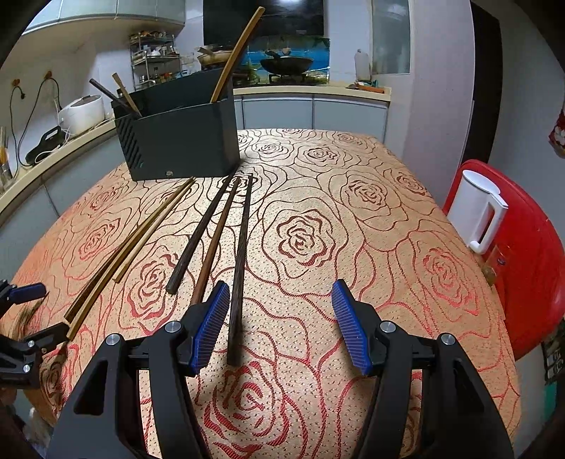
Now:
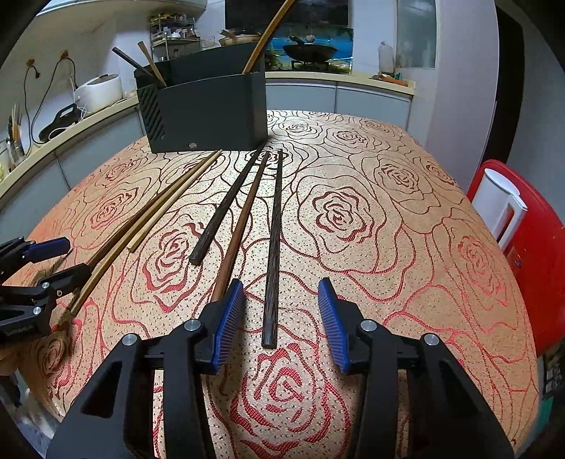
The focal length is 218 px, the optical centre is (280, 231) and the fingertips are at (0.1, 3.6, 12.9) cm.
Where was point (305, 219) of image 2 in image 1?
[269, 246]
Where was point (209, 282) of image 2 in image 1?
[183, 309]
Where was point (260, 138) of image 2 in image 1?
[232, 162]
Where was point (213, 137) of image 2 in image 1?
[187, 165]
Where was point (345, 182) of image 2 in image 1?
[310, 204]
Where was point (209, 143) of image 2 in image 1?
[184, 170]
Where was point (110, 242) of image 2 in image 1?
[98, 274]
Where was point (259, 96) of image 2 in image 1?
[228, 123]
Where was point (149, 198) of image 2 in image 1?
[130, 230]
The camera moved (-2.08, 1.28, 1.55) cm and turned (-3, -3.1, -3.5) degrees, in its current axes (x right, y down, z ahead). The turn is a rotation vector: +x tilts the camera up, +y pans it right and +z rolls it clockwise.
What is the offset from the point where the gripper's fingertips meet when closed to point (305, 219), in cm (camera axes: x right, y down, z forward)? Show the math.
Match in image 1: (269, 246)
Lens distortion: small
With the camera's turn undone = (269, 246) rotated by (3, 3.1, 3.5) degrees = (280, 234)
Parallax in x = 280 - 305 = -25 px
Pixels from centre = 280 - 280 = 0 px
Depth = (focal length · move right - pixels from centre · move ahead) / parallax = (218 · (-2.08) - 0 · 1.55) / (-25) = (-453.44 - 0) / (-25) = -453.44 / (-25) = 18.1 cm
Right of the camera = (x - centre x) · depth / focal length = (305 - 280) · 18.1 / 218 = 2.1 cm
Down from the camera = (y - centre y) · depth / focal length = (219 - 231) · 18.1 / 218 = -1.0 cm
From the fingertips = (right, down, depth) - fingertips = (2.1, -1.0, 18.1) - (0.1, 3.6, 12.9) = (2.0, -4.6, 5.2) cm
Between the fingers? no
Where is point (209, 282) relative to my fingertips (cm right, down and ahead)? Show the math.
Match in image 1: (183, 309)
Lens distortion: too large to triangulate
Depth ≈ 13.5 cm
Right of the camera ≈ -4.7 cm
Down from the camera ≈ 3.3 cm
From the fingertips = (right, down, depth) - fingertips = (-4.7, 3.3, 13.5) - (0.1, 3.6, 12.9) = (-4.8, -0.3, 0.6) cm
Between the fingers? maybe
